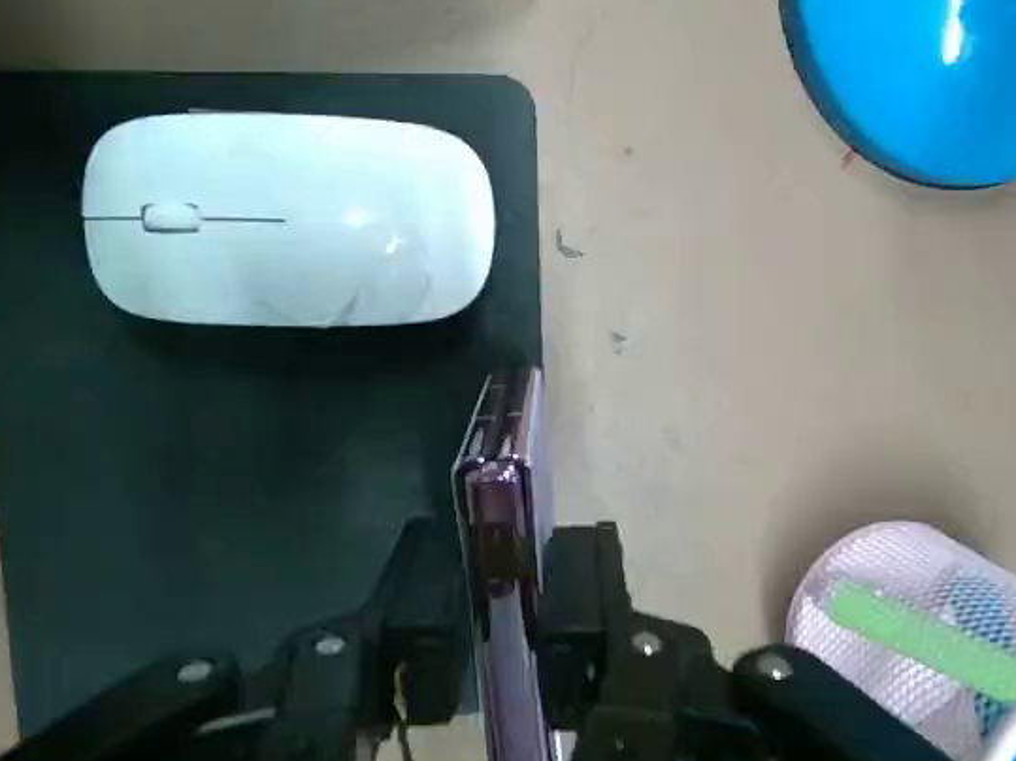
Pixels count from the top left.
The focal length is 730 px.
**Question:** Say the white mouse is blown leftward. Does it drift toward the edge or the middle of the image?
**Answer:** the edge

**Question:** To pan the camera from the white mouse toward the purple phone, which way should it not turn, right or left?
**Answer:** left

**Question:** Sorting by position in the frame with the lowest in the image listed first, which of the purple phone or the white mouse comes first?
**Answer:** the purple phone

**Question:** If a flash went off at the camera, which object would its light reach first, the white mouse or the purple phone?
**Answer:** the purple phone

